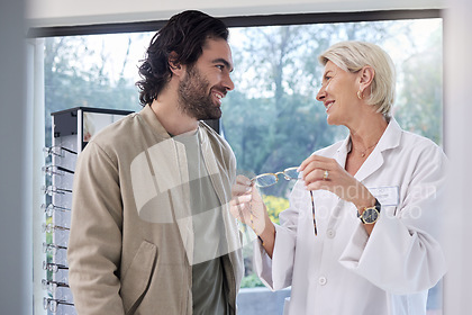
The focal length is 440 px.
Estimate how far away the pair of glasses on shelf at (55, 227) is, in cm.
196.5
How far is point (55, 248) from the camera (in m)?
1.973
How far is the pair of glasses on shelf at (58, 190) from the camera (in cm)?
197.2
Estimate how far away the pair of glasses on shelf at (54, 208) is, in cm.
195.0
